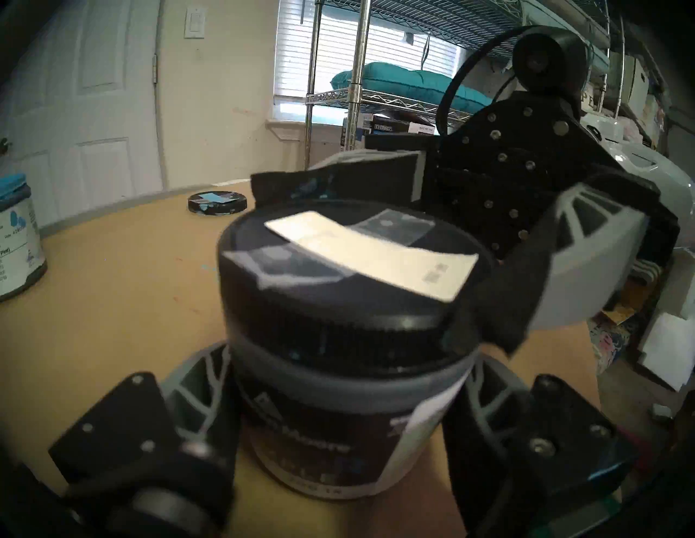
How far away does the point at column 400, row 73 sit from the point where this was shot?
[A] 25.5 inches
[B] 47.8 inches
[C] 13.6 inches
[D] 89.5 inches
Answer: [A] 25.5 inches
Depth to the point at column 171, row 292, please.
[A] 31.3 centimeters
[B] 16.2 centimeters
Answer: [B] 16.2 centimeters
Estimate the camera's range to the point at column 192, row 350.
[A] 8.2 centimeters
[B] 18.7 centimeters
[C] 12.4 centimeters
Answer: [C] 12.4 centimeters
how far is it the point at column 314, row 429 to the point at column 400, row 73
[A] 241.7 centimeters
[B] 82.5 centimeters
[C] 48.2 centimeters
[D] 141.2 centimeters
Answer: [B] 82.5 centimeters
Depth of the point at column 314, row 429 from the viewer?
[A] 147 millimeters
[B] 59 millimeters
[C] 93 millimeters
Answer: [B] 59 millimeters
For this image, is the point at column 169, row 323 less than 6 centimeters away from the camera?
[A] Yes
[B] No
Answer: [B] No
